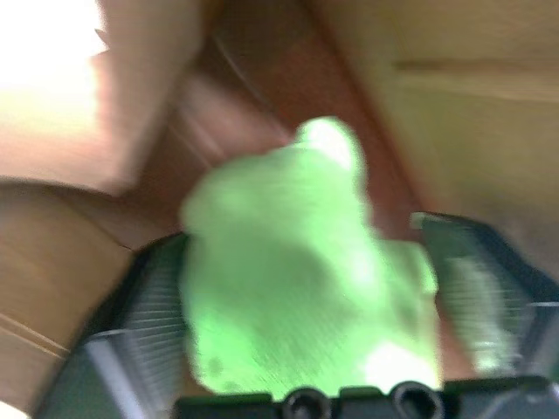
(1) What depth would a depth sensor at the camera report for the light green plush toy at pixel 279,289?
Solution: 8.2 centimetres
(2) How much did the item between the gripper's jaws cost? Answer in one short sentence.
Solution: The photo doesn't show what it cost.
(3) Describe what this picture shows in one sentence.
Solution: A blurry close-up shows a light green, soft-looking object between the dark jaws of a gripper, with brown cardboard-like surfaces around a reddish-brown surface.
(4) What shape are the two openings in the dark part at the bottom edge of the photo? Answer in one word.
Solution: Round
